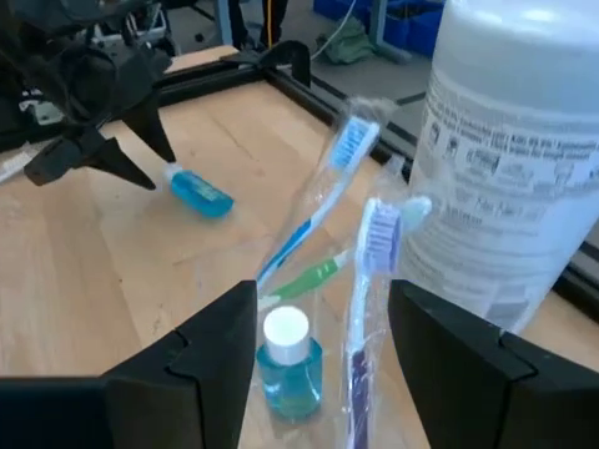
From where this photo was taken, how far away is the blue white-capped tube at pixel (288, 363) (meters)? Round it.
~0.20 m.
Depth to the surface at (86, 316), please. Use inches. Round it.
~12 in.
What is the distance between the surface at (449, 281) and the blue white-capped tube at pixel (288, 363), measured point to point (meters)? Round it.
~0.12 m.
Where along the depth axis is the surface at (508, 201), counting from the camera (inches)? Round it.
~8 in.
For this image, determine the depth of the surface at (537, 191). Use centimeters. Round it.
~20 cm.
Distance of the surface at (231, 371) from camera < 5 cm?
No.
